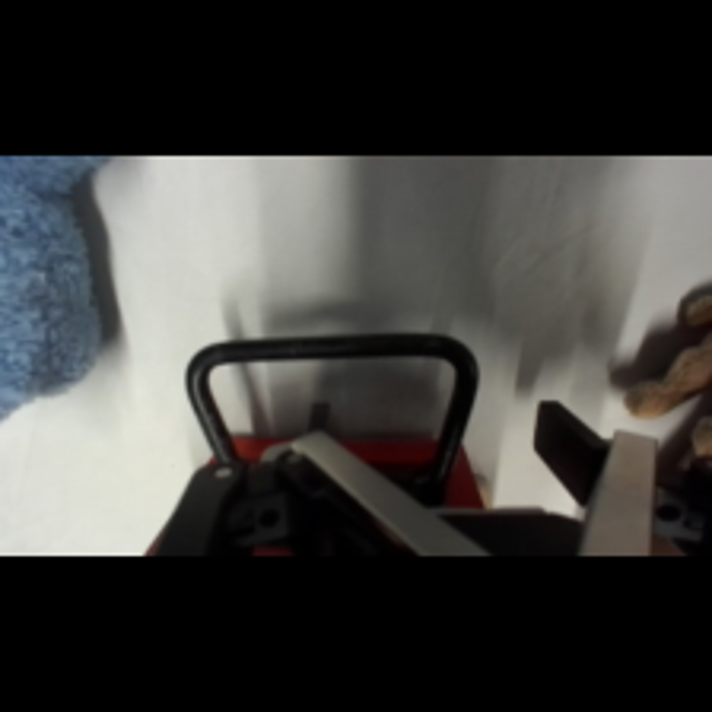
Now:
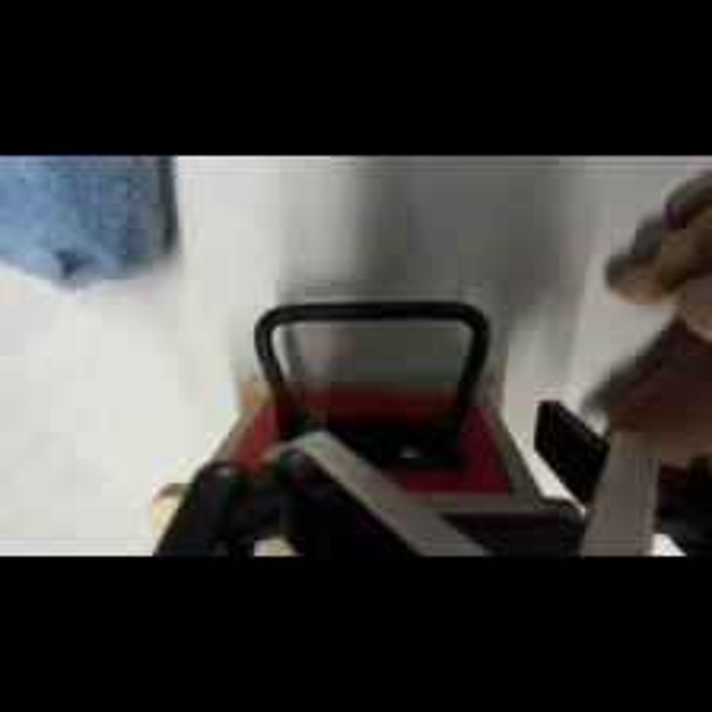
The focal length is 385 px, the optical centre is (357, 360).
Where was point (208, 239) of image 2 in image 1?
[156, 333]
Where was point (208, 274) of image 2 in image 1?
[158, 369]
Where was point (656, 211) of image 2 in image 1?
[667, 314]
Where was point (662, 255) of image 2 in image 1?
[675, 373]
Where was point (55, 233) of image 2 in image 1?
out of view
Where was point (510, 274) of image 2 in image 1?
[500, 376]
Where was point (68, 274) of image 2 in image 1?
out of view
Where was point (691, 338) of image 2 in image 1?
[702, 450]
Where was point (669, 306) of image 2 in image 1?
[678, 412]
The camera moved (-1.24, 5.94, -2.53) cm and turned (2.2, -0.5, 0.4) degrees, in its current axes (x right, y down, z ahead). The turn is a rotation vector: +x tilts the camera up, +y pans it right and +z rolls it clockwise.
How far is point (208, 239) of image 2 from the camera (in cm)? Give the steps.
Match in image 1: (156, 333)
Lens distortion: small
Without the rotation = (156, 333) rotated by (-2.2, 0.5, -0.4) degrees = (160, 349)
Shift in y = 349 − 239 = 110 px
Pixels from centre = 349 − 360 = -11 px
Depth = (focal length × move down − pixels from centre × move ahead) / shift = (385 × 5.94 − (-11) × (-2.53)) / 110 = (2286.9 − 27.83) / 110 = 2259.07 / 110 = 20.5 cm
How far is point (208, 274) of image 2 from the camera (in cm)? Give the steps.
Match in image 1: (158, 369)
Lens distortion: small
Without the rotation = (158, 369) rotated by (-2.2, 0.5, -0.4) degrees = (162, 385)
Shift in y = 385 − 274 = 111 px
Pixels from centre = 385 − 360 = 25 px
Depth = (focal length × move down − pixels from centre × move ahead) / shift = (385 × 5.94 − 25 × (-2.53)) / 111 = (2286.9 − (-63.25)) / 111 = 2350.15 / 111 = 21.2 cm
